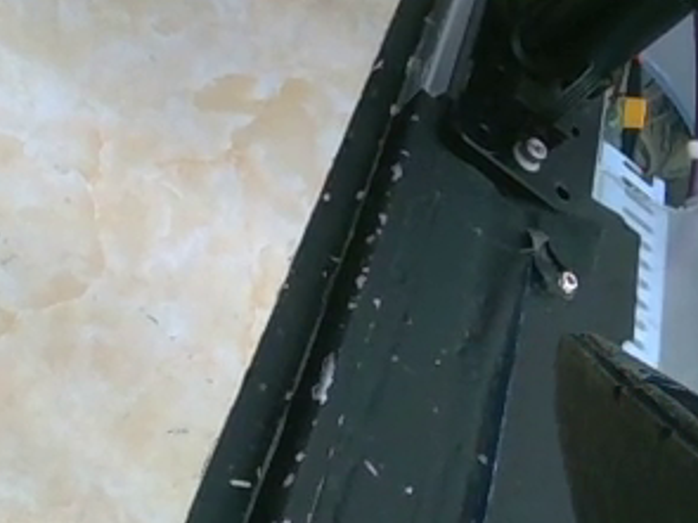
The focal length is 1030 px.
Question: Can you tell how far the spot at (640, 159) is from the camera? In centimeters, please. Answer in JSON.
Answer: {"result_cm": 47.4}

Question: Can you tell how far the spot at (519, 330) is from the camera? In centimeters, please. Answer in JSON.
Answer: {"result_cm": 36.0}

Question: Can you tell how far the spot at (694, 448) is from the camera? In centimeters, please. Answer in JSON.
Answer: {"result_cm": 10.6}

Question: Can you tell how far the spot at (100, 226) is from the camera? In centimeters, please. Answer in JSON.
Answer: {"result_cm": 28.0}

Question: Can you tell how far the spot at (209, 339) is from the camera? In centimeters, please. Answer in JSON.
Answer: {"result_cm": 28.5}

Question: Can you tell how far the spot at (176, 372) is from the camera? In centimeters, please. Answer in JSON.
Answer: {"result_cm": 27.3}

